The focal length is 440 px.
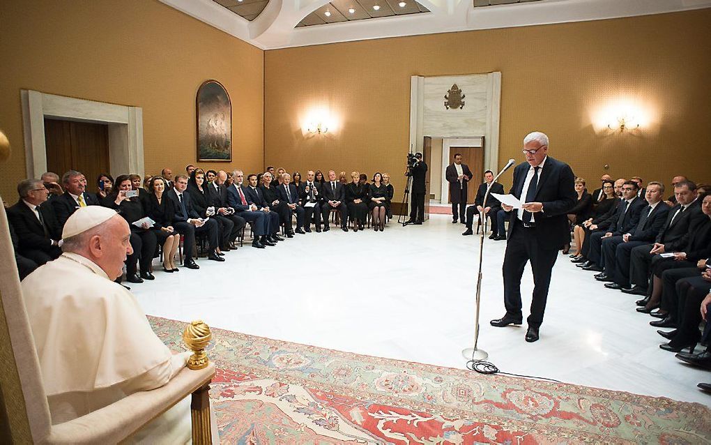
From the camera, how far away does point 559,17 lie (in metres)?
11.5

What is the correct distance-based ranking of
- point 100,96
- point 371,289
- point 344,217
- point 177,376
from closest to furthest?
point 177,376 < point 371,289 < point 100,96 < point 344,217

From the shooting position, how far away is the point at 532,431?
2.65 meters

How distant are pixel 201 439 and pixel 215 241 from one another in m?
6.28

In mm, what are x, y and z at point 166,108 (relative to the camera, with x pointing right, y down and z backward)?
(-4582, -2759, -10734)

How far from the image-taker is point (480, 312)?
502cm

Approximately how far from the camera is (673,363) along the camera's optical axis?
12.2ft

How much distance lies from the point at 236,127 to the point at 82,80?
4916 mm

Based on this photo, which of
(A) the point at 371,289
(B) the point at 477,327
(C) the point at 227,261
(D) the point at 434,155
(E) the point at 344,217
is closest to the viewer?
(B) the point at 477,327

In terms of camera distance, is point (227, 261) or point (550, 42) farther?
point (550, 42)

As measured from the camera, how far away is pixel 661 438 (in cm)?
260

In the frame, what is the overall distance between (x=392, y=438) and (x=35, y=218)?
185 inches

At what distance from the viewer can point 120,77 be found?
9.51 meters

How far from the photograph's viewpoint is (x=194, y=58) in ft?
37.5

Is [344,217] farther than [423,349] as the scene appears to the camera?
Yes

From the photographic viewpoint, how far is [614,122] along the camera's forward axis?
11.3 m

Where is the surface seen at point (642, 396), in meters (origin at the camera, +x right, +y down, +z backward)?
(1.99, 1.21, -3.08)

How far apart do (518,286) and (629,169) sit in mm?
8870

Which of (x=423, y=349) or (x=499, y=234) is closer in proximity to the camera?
(x=423, y=349)

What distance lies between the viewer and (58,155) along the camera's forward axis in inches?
361

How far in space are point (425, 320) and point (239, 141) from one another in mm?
10357

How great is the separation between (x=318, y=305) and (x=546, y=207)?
2.67 metres

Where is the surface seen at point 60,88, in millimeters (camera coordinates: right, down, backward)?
(-5555, -2525, -8344)
